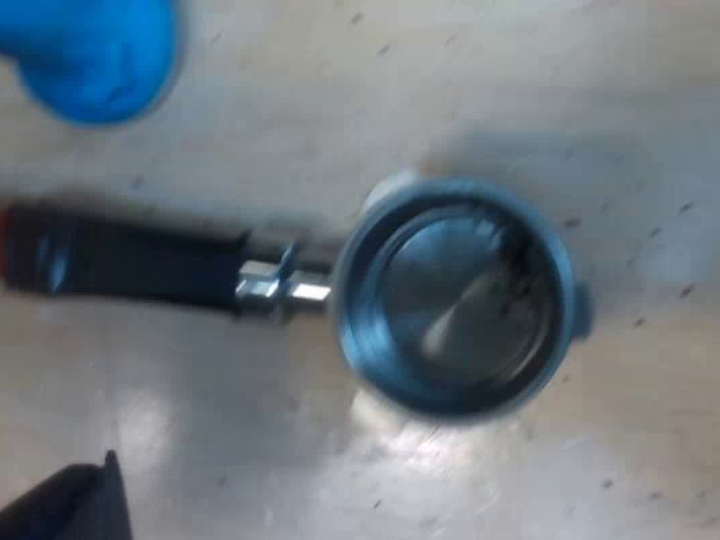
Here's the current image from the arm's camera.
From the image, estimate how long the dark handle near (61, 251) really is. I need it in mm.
About 65 millimeters.
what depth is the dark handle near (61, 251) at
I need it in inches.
About 9 inches.
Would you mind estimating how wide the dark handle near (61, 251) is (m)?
About 0.02 meters.
